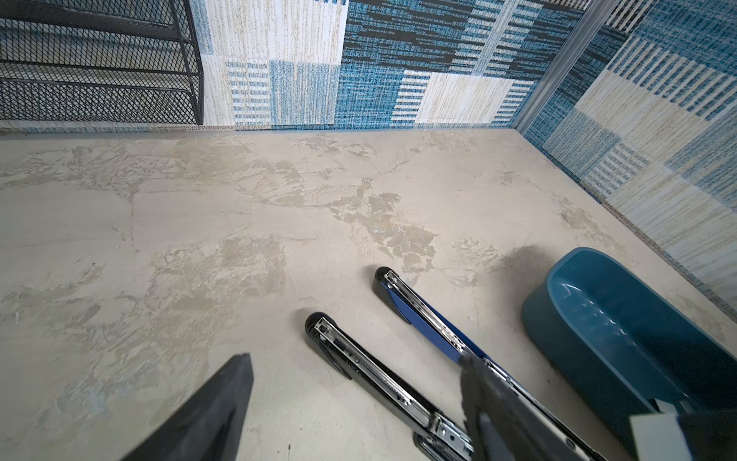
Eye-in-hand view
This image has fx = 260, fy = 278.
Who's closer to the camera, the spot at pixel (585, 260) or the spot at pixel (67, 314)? The spot at pixel (67, 314)
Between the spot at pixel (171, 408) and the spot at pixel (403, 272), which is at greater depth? The spot at pixel (403, 272)
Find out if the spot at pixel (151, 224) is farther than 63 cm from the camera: No
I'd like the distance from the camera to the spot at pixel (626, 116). Approximately 55.4 cm
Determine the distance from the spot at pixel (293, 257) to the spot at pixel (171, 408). Approximately 17.0 cm
